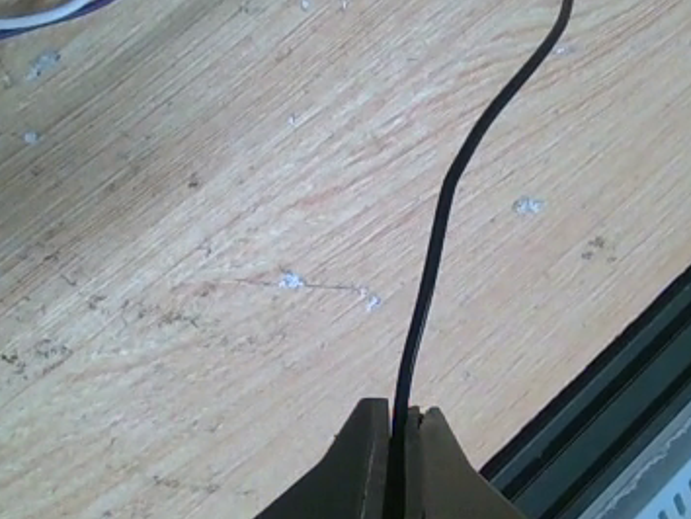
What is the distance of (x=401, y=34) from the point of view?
0.704ft

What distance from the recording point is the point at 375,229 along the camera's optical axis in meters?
0.228

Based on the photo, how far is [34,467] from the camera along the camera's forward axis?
198 millimetres

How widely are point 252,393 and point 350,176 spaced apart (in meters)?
0.069

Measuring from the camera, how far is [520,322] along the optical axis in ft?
0.879

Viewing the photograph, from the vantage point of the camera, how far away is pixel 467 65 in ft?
0.747

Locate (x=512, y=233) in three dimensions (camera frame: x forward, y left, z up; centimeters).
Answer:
(25.4, -5.6, 0.9)

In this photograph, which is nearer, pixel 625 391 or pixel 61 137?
pixel 61 137

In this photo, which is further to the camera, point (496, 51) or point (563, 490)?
point (563, 490)

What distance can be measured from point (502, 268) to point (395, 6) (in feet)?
0.303

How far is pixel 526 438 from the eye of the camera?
0.945 ft

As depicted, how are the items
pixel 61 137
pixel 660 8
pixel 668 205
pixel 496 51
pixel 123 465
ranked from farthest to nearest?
pixel 668 205, pixel 660 8, pixel 496 51, pixel 123 465, pixel 61 137

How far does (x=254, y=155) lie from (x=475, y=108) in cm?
7.1

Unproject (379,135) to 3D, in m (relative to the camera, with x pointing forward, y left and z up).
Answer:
(0.220, -0.010, 0.035)

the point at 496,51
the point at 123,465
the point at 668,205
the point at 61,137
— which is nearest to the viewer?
the point at 61,137

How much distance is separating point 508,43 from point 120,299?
0.134 m

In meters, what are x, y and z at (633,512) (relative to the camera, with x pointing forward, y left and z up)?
(0.331, -0.131, -0.115)

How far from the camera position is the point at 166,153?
19.3 centimetres

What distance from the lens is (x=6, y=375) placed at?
189 mm

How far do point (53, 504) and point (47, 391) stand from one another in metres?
0.033

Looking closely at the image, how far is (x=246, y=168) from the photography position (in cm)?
20.4

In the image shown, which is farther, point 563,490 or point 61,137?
point 563,490

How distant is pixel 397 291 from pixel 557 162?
7.1cm
